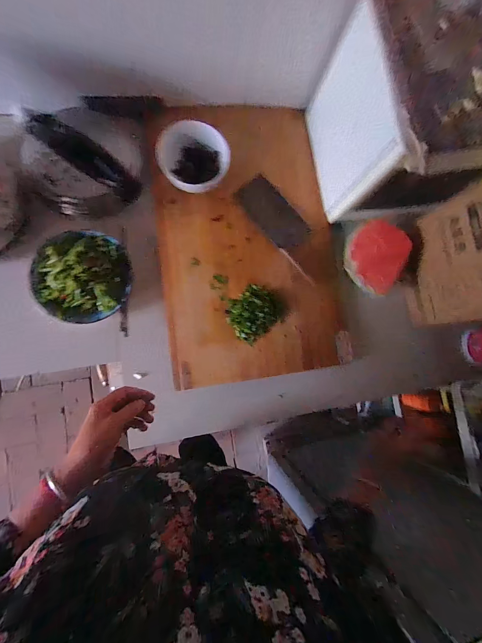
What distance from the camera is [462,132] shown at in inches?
18.48

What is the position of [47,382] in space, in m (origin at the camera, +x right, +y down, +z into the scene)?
(-0.870, 0.272, 1.236)

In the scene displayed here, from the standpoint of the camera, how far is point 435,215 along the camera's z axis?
23.91 inches

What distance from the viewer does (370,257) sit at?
65.5 centimetres

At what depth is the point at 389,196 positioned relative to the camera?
70.3cm

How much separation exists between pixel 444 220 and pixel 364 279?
194mm

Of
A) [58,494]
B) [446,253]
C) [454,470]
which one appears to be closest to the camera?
[58,494]

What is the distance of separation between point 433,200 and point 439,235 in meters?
0.080

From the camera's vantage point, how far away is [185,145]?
592mm

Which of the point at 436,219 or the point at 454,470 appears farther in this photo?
the point at 454,470

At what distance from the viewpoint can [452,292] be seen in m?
0.599

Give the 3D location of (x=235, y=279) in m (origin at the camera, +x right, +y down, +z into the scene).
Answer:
(-0.014, -0.101, 0.654)

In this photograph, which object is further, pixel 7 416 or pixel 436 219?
pixel 7 416

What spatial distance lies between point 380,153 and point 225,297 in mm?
399

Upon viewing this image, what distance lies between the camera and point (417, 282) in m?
0.685

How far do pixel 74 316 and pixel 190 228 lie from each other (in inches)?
12.40

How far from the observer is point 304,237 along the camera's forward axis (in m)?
0.660

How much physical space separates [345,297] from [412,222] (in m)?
0.237

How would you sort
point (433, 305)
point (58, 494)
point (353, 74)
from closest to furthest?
1. point (58, 494)
2. point (353, 74)
3. point (433, 305)

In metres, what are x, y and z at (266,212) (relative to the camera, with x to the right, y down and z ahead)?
(0.063, -0.268, 0.677)

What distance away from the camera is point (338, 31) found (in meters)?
0.558

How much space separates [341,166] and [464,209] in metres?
0.262
